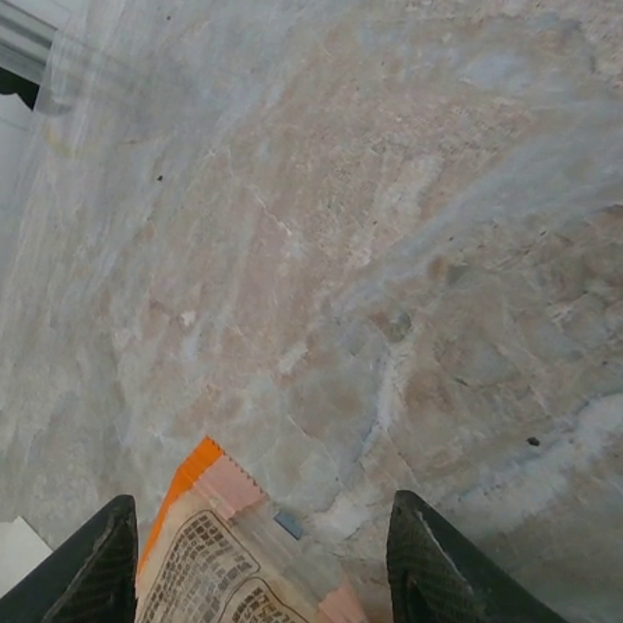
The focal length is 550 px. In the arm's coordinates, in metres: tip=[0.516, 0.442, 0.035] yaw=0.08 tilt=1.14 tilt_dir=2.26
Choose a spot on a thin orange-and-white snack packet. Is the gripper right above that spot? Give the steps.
Thin orange-and-white snack packet: at (235, 584)
Going straight down, the gripper lands at: (351, 525)
Offset right in the image ≈ -0.023 m
Offset up in the image ≈ -0.011 m
Image right, in the arm's axes = (cos(yaw), sin(yaw)) = (cos(0.08), sin(0.08)) = (0.997, 0.080)
Image up, in the arm's axes = (-sin(yaw), cos(yaw)) = (-0.080, 0.997)
Move = offset right × image right + offset up × image up = -0.023 × (0.997, 0.080) + (-0.011) × (-0.080, 0.997) = (-0.022, -0.013) m
Target = tip + move = (0.516, 0.442) + (-0.022, -0.013) = (0.494, 0.429) m
Length of the move = √((-0.022)² + (-0.013)²) = 0.026 m
Lined up (within 0.02 m)? 0.026 ≥ 0.02, so no
